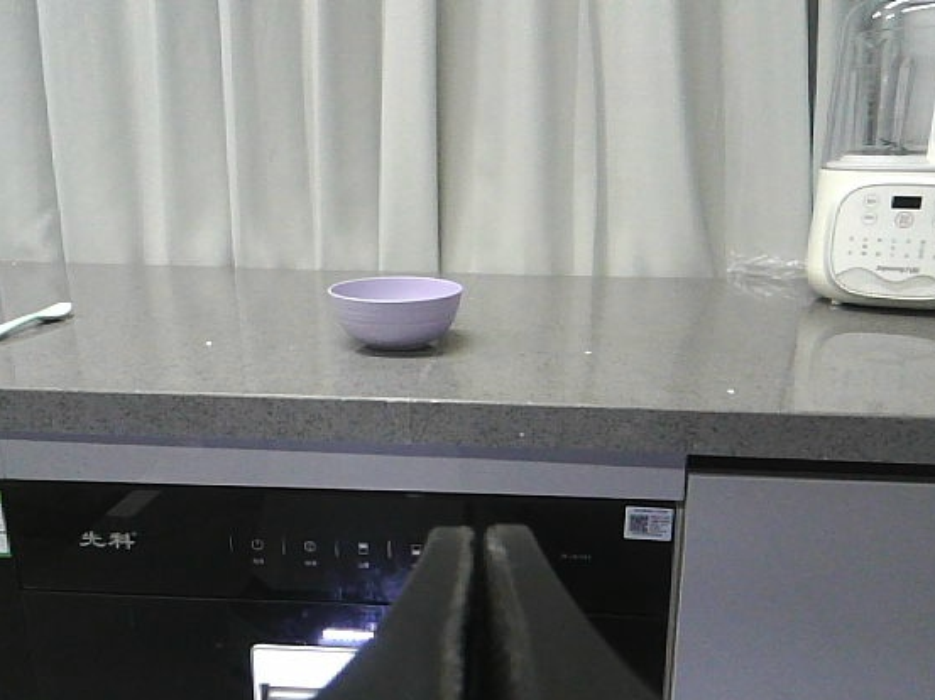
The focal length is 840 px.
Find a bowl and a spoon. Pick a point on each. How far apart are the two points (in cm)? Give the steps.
Bowl: at (388, 311), depth ≈ 77.9 cm
Spoon: at (61, 308), depth ≈ 96.1 cm
Offset in the image plane ≈ 39.0 cm
Depth offset = 96.1 − 77.9 = 18.2 cm
Straight-line distance = √(offset in the image plane² + depth offset²) = √(39.0² + 18.2²) = 43.0 cm
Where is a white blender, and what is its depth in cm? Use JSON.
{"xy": [925, 102], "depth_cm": 101.3}
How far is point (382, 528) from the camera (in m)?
0.738
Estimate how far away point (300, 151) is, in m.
1.284
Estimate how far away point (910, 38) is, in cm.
102.9
